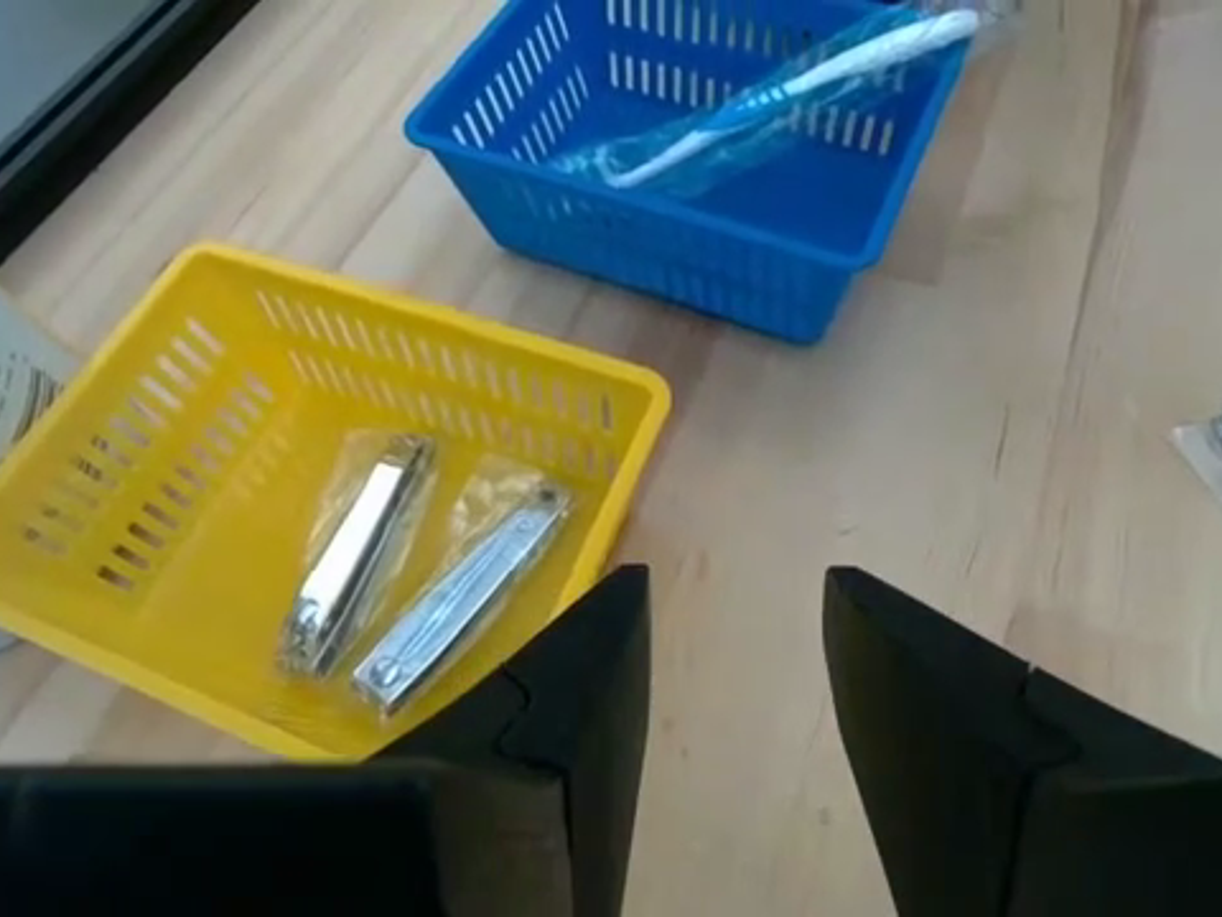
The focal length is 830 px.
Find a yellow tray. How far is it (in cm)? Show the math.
Position in the image: (52, 510)
Opposite edges: (192, 717), (388, 295)
Size in the image = sqrt((388 - 192)**2 + (717 - 295)**2) = 465 px
Physical size ~ 11.5 cm
Depth = focal length * physical size / size in the image = 830 * 11.5 / 465 = 20.5 cm
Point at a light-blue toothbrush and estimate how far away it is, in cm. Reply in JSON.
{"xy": [787, 92], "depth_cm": 27.3}
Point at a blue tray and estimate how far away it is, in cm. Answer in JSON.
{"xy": [604, 199], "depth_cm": 24.2}
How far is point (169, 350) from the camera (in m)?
0.235
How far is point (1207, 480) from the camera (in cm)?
24.7
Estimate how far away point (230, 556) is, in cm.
24.9
